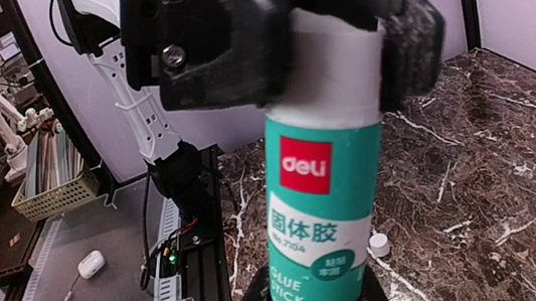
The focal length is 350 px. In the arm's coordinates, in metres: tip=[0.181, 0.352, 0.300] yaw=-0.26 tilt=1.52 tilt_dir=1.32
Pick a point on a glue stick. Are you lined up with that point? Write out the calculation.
Glue stick: pixel (325, 124)
Where the gripper would land if lowered straight down: below the picture
Offset right in the picture ≈ 0.018 m
Offset up in the picture ≈ -0.008 m, ignoring height (the point only appears above the landing spot because of the viewpoint)
Picture right, in the arm's axes = (cos(yaw), sin(yaw)) = (cos(-0.26), sin(-0.26)) = (0.966, -0.257)
Picture up, in the arm's axes = (-sin(yaw), cos(yaw)) = (0.257, 0.966)
Move = offset right × picture right + offset up × picture up = 0.018 × (0.966, -0.257) + (-0.008) × (0.257, 0.966) = (0.015, -0.012) m
Goal = tip + move = (0.181, 0.352) + (0.015, -0.012) = (0.196, 0.340) m
Distance to move = √(0.015² + (-0.012)²) = 0.019 m
Lined up (within 0.02 m)? 0.019 < 0.02, so yes
